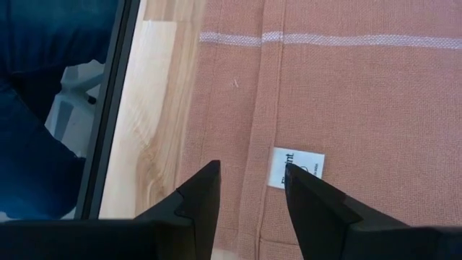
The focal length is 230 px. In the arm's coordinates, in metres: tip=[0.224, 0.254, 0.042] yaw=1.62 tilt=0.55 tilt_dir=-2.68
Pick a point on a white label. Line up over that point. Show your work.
White label: pixel (312, 160)
Going straight down, the gripper lands at: (264, 169)
Error right in the picture ≈ 0.030 m
Error up in the picture ≈ 0.006 m
Picture right, in the arm's axes = (cos(yaw), sin(yaw)) = (cos(1.62), sin(1.62)) = (-0.049, 0.999)
Picture up, in the arm's axes = (-sin(yaw), cos(yaw)) = (-0.999, -0.049)
Move = error right × picture right + error up × picture up = 0.030 × (-0.049, 0.999) + 0.006 × (-0.999, -0.049) = (-0.007, 0.030) m
New position = tip + move = (0.224, 0.254) + (-0.007, 0.030) = (0.217, 0.284) m
Length of the move = √((-0.007)² + 0.030²) = 0.031 m
Lined up before moving (within 0.02 m)? 0.031 ≥ 0.02, so no
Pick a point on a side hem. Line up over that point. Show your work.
Side hem: pixel (263, 108)
Going straight down, the gripper lands at: (264, 169)
Error right in the picture ≈ 0.000 m
Error up in the picture ≈ 0.041 m
Picture right, in the arm's axes = (cos(yaw), sin(yaw)) = (cos(1.62), sin(1.62)) = (-0.049, 0.999)
Picture up, in the arm's axes = (-sin(yaw), cos(yaw)) = (-0.999, -0.049)
Move = error right × picture right + error up × picture up = 0.000 × (-0.049, 0.999) + 0.041 × (-0.999, -0.049) = (-0.041, -0.002) m
New position = tip + move = (0.224, 0.254) + (-0.041, -0.002) = (0.183, 0.252) m
Length of the move = √((-0.041)² + (-0.002)²) = 0.041 m
Lined up before moving (within 0.02 m)? 0.041 ≥ 0.02, so no
